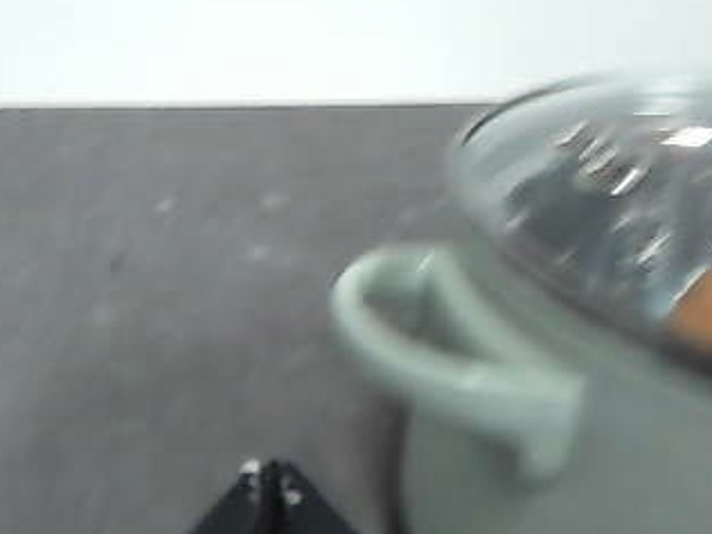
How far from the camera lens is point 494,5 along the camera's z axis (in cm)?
78.5

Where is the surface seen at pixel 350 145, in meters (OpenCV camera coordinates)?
(-0.004, -0.083, 0.697)

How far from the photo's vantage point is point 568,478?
222 millimetres

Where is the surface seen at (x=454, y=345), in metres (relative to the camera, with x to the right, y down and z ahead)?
(0.024, 0.019, 0.250)

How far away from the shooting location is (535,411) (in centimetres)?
21.4

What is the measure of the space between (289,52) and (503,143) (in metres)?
0.496

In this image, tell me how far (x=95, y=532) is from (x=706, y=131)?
24.4 centimetres

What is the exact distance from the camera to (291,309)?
487 millimetres

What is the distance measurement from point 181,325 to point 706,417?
1.009ft

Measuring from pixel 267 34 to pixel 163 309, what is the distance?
34.0 centimetres

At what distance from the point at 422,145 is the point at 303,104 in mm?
117

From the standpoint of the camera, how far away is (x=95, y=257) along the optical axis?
524 mm

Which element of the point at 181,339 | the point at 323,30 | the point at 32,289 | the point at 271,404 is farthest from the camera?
the point at 323,30

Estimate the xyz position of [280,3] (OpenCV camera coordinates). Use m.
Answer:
(-0.055, -0.193, 0.751)

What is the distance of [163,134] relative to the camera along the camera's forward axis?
70.0cm

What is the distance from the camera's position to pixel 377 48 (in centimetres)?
78.1

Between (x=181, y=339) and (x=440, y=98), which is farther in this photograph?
(x=440, y=98)

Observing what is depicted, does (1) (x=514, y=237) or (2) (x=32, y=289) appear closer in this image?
(1) (x=514, y=237)

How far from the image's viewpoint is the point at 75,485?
359 mm

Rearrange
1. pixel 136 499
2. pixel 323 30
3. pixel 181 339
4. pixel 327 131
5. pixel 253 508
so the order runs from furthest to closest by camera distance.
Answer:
1. pixel 323 30
2. pixel 327 131
3. pixel 181 339
4. pixel 136 499
5. pixel 253 508

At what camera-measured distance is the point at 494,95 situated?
820 mm

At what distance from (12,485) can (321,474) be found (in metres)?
0.112
